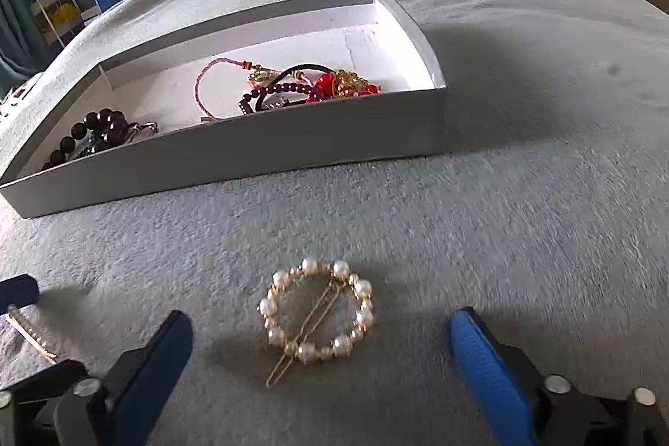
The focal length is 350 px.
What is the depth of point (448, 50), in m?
0.239
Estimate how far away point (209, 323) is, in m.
0.123
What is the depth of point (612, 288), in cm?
10.0
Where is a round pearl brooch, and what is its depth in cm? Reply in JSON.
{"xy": [299, 347], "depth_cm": 10.7}
